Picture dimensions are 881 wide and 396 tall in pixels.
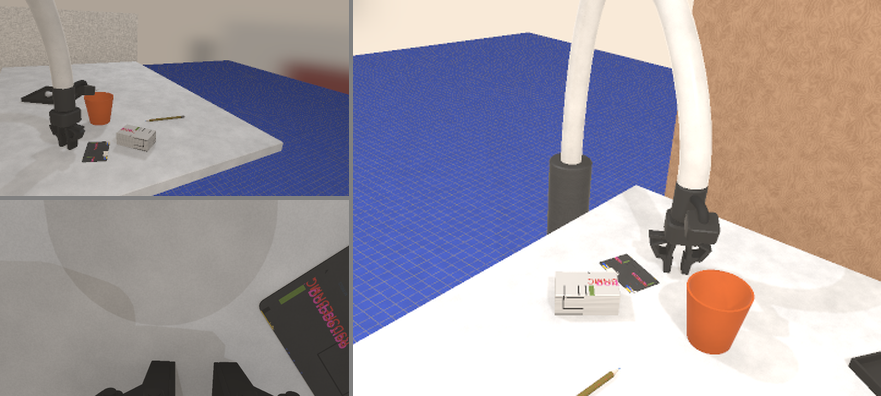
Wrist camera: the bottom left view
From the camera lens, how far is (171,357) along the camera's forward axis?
12.1 cm

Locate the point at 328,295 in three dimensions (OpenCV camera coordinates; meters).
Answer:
(0.064, -0.001, 0.113)

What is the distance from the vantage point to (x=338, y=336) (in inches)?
4.64

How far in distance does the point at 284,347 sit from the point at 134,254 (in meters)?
0.076

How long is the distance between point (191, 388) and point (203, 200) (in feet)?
0.269

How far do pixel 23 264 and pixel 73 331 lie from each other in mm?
33

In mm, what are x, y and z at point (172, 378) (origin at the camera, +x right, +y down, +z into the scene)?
(-1, 32, 106)

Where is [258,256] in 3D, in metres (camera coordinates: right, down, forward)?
(0.034, -0.017, 0.109)

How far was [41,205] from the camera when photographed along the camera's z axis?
10.3 centimetres

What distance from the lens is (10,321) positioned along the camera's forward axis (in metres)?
0.115

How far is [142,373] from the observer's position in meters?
0.123

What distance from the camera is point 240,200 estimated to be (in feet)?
0.339

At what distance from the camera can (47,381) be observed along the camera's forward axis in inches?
4.84

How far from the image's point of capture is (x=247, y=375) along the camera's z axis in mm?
123

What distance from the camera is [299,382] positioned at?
12.5cm
